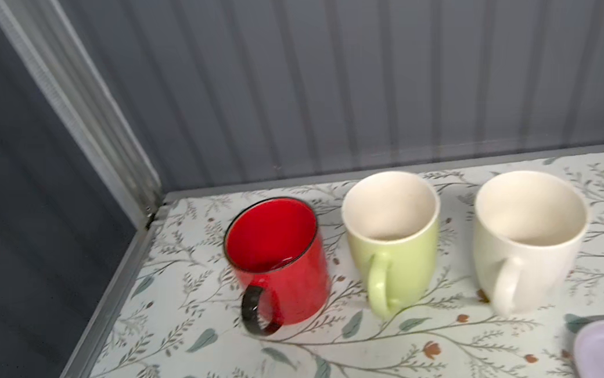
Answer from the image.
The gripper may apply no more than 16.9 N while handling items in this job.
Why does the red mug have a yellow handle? Its handle is actually black.
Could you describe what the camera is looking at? Three mugs stand in a row on a pale surface printed with leaves and small flowers. Grey ribbed panelling rises behind them, with a darker panel and a metal-looking edge on the left. Part of a pale purple object shows at the lower right.
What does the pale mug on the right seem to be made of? It looks like glazed ceramic.
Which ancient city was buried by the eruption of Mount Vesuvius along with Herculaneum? Pompeii
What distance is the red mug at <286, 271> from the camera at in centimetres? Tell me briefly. In camera coordinates, the red mug at <286, 271> has a depth of 32.7 cm.
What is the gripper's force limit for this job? 16.9 N
